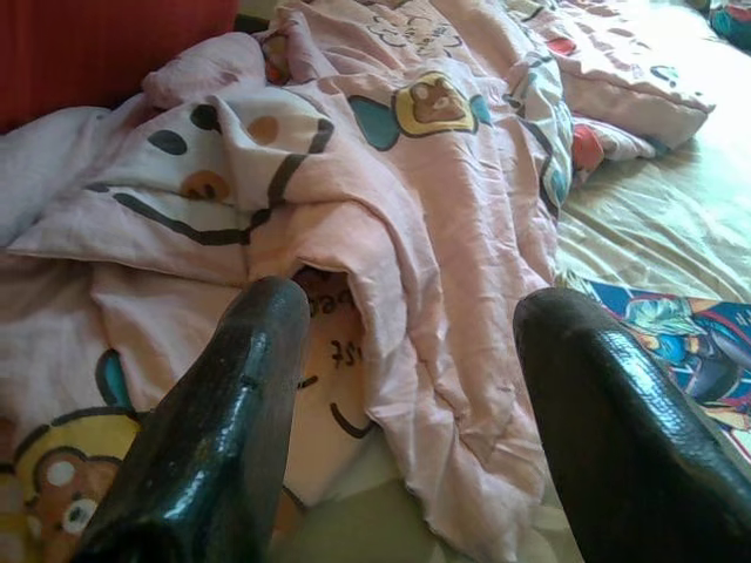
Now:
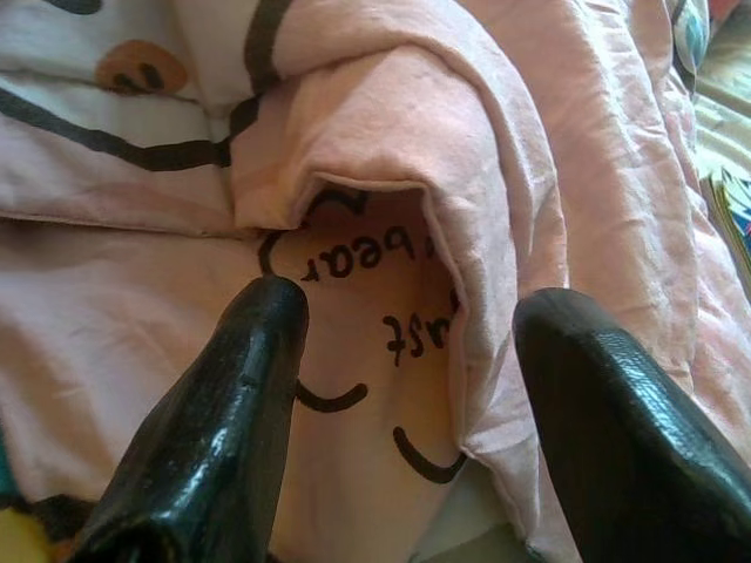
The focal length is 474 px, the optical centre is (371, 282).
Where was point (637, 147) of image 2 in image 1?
[497, 254]
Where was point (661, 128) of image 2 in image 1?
[513, 243]
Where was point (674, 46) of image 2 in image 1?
[541, 189]
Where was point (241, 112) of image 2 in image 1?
[259, 215]
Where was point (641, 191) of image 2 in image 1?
[495, 280]
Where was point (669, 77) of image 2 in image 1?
[537, 209]
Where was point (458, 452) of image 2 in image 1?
[366, 417]
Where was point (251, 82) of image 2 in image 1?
[268, 202]
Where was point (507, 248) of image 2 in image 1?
[399, 305]
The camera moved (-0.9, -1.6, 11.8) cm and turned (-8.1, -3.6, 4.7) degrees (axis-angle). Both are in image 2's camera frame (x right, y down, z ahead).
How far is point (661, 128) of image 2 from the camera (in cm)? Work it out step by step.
In image 1: (513, 243)
Lens distortion: small
Corrected for the turn = (513, 243) rotated by (8.1, 3.6, -4.7) degrees = (543, 159)
Shift in x = 543 - 661 = -118 px
Pixels from centre = 543 - 371 = 172 px
Depth = (focal length * move right - pixels from centre * move ahead) / shift = (474 * (-0.9) - 172 * 11.8) / (-118) = (-426.6 - 2029.6) / (-118) = -2456.2 / (-118) = 20.8 cm
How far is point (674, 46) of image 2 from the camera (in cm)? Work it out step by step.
In image 1: (541, 189)
Lens distortion: too large to triangulate
Estimated depth ≈ 27.1 cm
